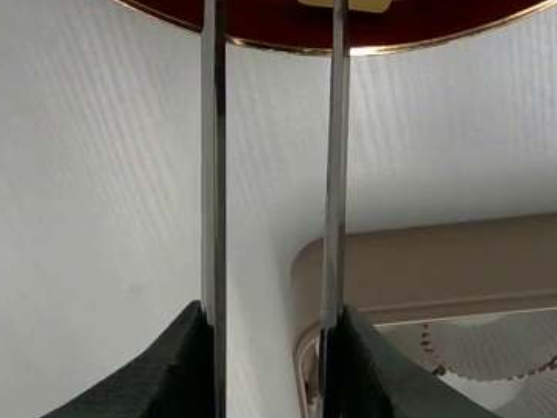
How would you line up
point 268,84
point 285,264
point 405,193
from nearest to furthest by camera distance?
point 268,84 < point 405,193 < point 285,264

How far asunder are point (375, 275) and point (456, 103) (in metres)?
0.076

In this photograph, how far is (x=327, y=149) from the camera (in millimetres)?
253

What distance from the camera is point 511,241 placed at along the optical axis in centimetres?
25.3

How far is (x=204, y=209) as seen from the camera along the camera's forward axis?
0.269 metres

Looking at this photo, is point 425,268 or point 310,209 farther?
point 310,209

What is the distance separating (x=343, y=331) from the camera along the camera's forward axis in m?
0.122

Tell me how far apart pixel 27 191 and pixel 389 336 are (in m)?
0.173

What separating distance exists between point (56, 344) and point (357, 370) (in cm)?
25.2

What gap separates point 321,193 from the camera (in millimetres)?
265

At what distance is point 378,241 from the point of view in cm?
26.7

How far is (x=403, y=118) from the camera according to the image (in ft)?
0.811

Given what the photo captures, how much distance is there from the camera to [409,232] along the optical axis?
0.269 m

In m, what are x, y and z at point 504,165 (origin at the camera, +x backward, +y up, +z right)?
(-0.257, 0.018, 0.095)

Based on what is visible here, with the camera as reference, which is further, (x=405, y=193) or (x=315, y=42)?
(x=405, y=193)

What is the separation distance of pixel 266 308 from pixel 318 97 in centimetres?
11.0

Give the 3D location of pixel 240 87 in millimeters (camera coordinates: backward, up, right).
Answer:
(-241, 47, -15)

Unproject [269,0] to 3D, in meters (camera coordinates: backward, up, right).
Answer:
(-0.216, 0.072, -0.003)

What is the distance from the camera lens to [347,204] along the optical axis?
26.7cm

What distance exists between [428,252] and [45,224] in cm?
16.8

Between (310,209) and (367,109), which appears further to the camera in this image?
(310,209)

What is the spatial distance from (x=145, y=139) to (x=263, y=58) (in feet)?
0.194

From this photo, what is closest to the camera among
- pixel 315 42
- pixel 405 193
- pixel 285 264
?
pixel 315 42
